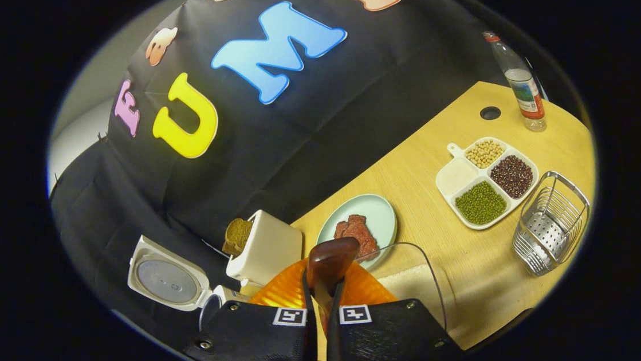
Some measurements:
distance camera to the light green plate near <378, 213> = 37cm
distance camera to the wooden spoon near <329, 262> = 9cm
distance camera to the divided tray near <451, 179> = 28cm
